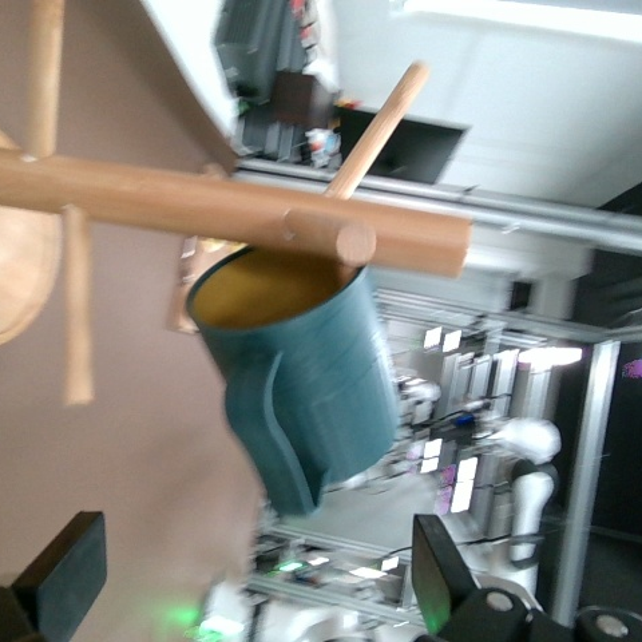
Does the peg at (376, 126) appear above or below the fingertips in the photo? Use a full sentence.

In the photo, the peg at (376, 126) is above the fingertips.

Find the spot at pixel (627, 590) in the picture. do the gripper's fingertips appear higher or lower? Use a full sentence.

The gripper's fingertips are higher in the picture.

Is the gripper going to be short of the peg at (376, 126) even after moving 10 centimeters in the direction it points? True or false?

false

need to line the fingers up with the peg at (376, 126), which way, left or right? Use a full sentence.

To line up with the peg at (376, 126), the gripper must shift right.

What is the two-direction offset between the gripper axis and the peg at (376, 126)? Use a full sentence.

The alignment correction needed for the peg at (376, 126) in gripper coordinates is 4.4 centimeters right and 14.0 centimeters up.

